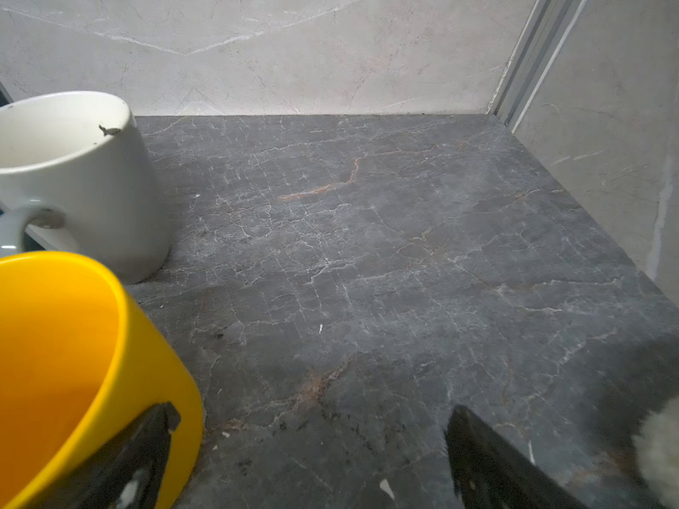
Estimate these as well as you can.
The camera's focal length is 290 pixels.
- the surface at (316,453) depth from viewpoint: 150 mm.
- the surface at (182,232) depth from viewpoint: 236 mm.
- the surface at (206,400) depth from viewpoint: 158 mm.
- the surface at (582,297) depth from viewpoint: 233 mm.
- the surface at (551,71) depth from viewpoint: 374 mm.
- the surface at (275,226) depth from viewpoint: 251 mm.
